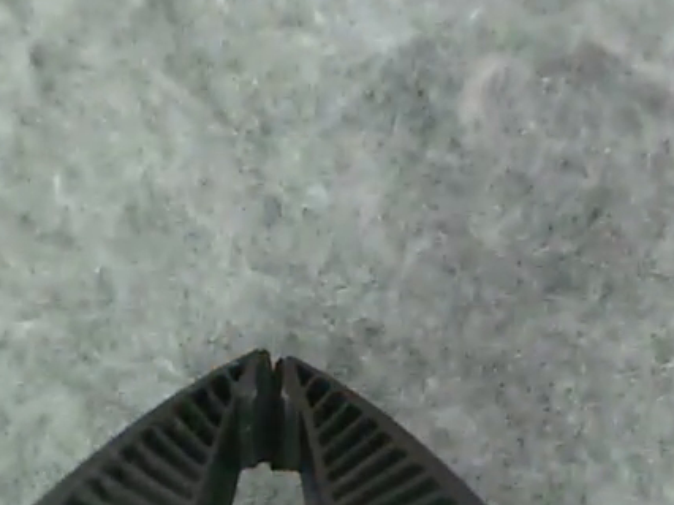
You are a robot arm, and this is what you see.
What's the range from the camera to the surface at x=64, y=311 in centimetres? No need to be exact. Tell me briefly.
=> 13cm from the camera.
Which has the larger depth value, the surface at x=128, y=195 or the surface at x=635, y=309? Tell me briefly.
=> The surface at x=635, y=309.
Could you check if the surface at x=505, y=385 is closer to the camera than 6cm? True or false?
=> False
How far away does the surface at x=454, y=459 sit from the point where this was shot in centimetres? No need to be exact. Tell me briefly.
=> Somewhere near 14cm.
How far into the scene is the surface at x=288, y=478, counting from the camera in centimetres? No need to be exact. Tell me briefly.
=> That's 13cm.
